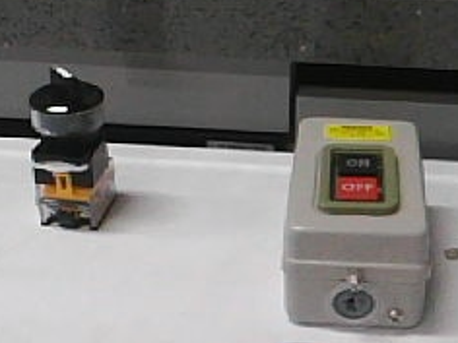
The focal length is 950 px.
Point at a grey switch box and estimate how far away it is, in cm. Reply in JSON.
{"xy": [359, 219], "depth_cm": 37.8}
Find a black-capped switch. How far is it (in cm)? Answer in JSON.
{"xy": [70, 155], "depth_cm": 44.0}
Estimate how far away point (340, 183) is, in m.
0.399
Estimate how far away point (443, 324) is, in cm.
40.0
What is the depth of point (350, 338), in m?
0.392
